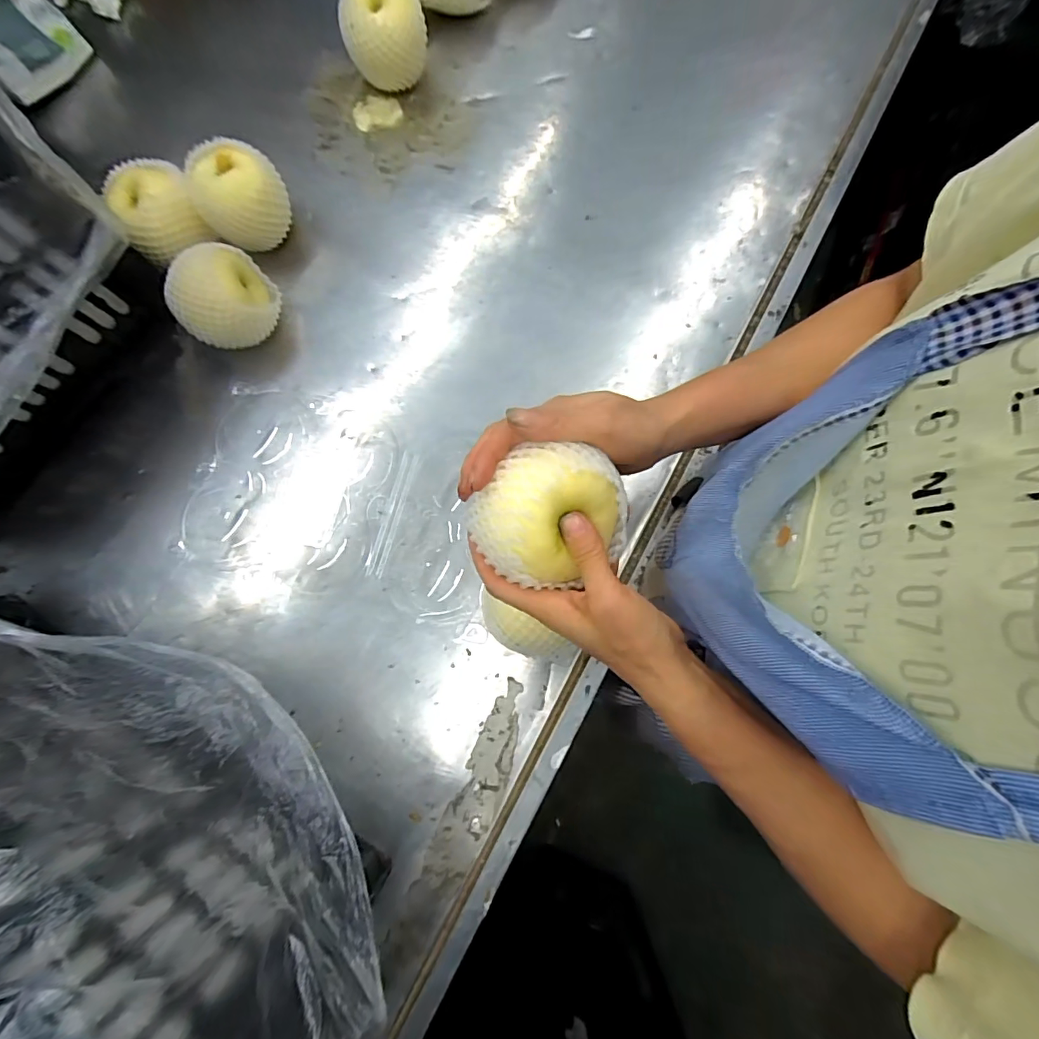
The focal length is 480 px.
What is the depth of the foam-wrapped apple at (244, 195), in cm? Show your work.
Endpoints: (239, 140), (239, 247)
Physical span ≈ 11.9 cm
Apparent span = 247 - 140 = 107 px
Distance = focal length * physical span / apparent span = 480 * 11.9 / 107 = 53.4 cm
